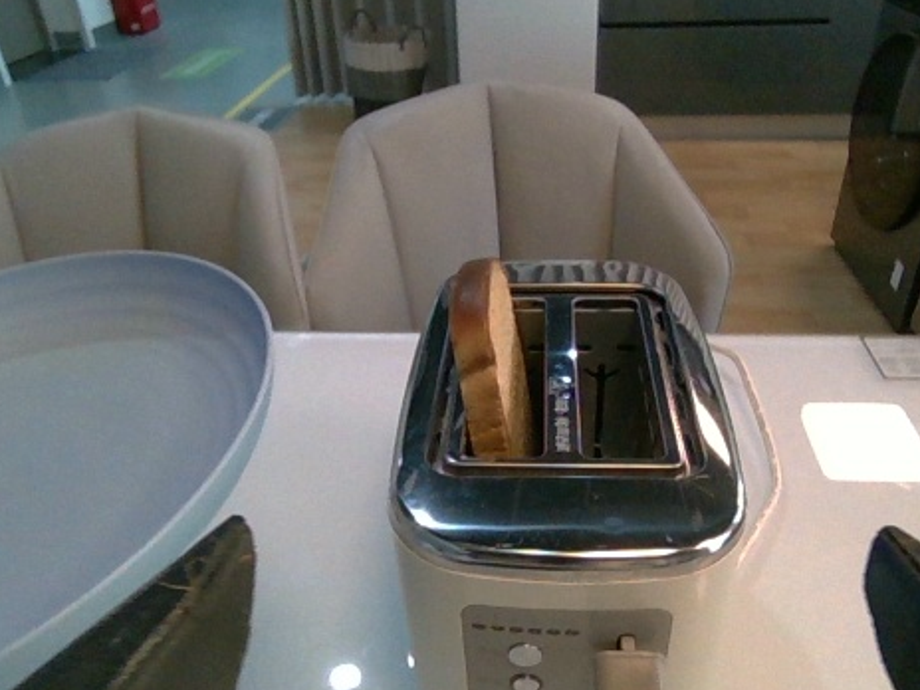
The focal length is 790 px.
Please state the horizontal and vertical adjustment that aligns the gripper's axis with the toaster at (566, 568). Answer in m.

It's 0.019 m right and 0.147 m down.

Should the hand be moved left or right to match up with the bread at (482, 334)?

Pretty sure it's left.

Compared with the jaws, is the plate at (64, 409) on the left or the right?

That's left.

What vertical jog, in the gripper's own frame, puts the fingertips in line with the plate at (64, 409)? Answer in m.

In the gripper's frame, the vertical correction needed to align with the plate at (64, 409) is 0.084 m down.

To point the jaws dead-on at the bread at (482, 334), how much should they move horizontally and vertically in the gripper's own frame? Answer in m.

It's 0.014 m left and 0.094 m down in the gripper's frame.

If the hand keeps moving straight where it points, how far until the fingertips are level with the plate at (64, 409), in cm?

The plate at (64, 409): 16.4 cm.

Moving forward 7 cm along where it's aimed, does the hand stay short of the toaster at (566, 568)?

Yes

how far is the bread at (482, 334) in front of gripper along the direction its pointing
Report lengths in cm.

24.3 cm in the pointing direction.

